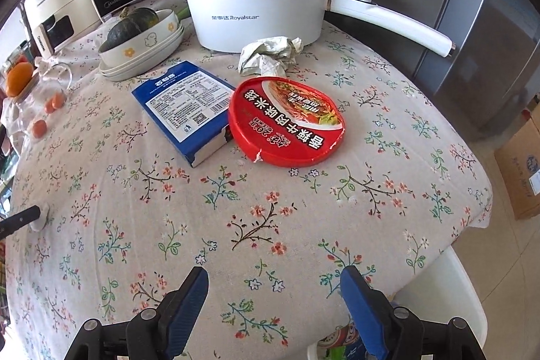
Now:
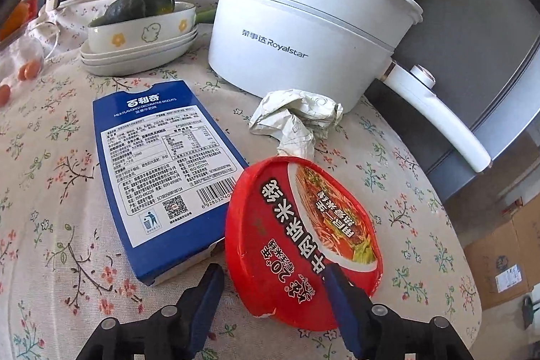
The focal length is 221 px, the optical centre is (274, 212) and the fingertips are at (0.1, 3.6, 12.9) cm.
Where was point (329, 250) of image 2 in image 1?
[300, 121]
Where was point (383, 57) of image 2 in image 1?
out of view
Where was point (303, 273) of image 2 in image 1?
[280, 132]
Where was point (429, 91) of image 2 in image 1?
[369, 4]
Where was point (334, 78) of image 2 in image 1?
[285, 23]
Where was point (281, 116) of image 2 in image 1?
[254, 58]
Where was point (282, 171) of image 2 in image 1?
[258, 85]
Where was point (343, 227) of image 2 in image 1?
[310, 108]
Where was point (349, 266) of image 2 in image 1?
[316, 127]
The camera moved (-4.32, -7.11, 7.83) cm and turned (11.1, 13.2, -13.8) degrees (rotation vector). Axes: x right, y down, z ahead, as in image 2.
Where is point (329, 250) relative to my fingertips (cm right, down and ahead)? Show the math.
Match in image 1: (300, 121)
Lens distortion: too large to triangulate
Depth by eye ≈ 13.9 cm
Right of the camera = (x - centre x) · depth / focal length = (329 - 274) · 13.9 / 221 = 3.5 cm
Down from the camera = (y - centre y) · depth / focal length = (250 - 212) · 13.9 / 221 = 2.4 cm
Offset = (right, down, depth) - fingertips = (3.5, 2.4, 13.9) - (0.1, 3.6, 12.9) = (3.4, -1.2, 1.0) cm
Would closing now pinch that exact spot? maybe
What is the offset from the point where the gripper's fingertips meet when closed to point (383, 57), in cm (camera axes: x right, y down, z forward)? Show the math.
Match in image 1: out of view, so can't triangulate
Depth by eye ≈ 16.7 cm
Right of the camera ≈ 11.4 cm
Down from the camera ≈ -16.2 cm
Offset = (right, down, depth) - fingertips = (11.4, -16.2, 16.7) - (0.1, 3.6, 12.9) = (11.3, -19.8, 3.8) cm
Would closing now pinch that exact spot? no
